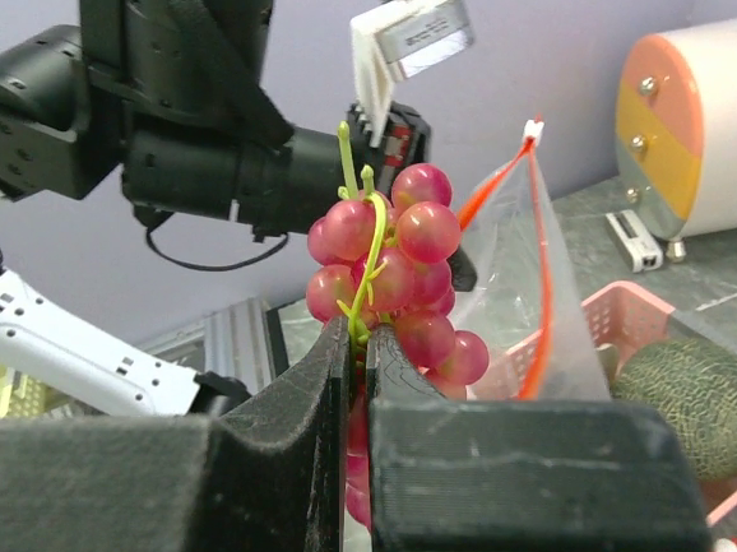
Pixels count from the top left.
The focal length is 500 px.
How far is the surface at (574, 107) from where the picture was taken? The surface at (574, 107) sits about 28.5 inches away.
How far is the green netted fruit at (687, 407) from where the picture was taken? The green netted fruit at (687, 407) sits about 14.8 inches away.
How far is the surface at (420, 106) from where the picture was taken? The surface at (420, 106) sits about 26.0 inches away.
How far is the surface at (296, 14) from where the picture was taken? The surface at (296, 14) sits about 22.0 inches away.
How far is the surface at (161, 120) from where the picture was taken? The surface at (161, 120) sits about 9.1 inches away.
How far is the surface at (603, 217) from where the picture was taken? The surface at (603, 217) sits about 28.4 inches away.
